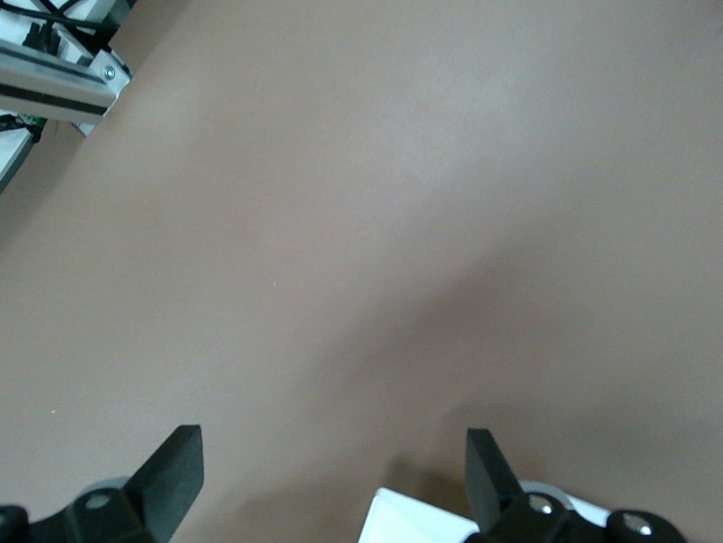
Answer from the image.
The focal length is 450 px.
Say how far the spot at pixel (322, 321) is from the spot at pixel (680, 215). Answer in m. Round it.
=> approx 0.33 m
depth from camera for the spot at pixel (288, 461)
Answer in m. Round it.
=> Approximately 0.48 m.
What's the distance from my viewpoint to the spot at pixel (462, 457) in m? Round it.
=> Around 0.44 m.
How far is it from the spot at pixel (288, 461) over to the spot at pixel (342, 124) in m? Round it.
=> It comes to 0.35 m.
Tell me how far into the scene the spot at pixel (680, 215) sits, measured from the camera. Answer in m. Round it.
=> Roughly 0.37 m.
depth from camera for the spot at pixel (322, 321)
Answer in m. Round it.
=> The spot at pixel (322, 321) sits about 0.44 m away.
